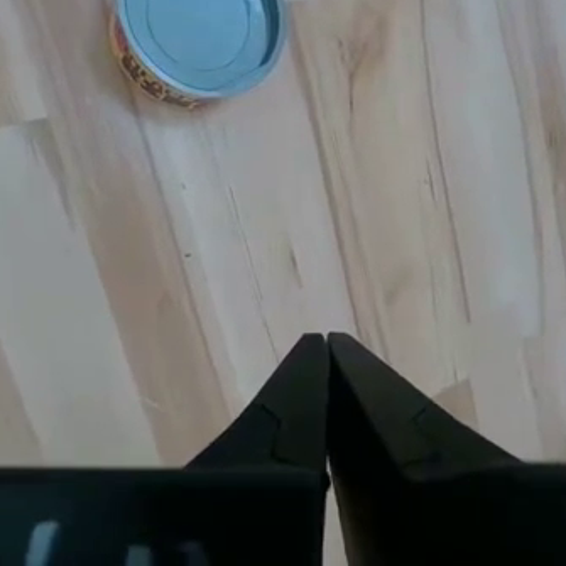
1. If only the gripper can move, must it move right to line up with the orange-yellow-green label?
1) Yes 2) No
2
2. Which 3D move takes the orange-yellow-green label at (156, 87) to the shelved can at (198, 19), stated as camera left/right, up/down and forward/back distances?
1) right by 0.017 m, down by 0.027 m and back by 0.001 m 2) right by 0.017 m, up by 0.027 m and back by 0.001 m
2
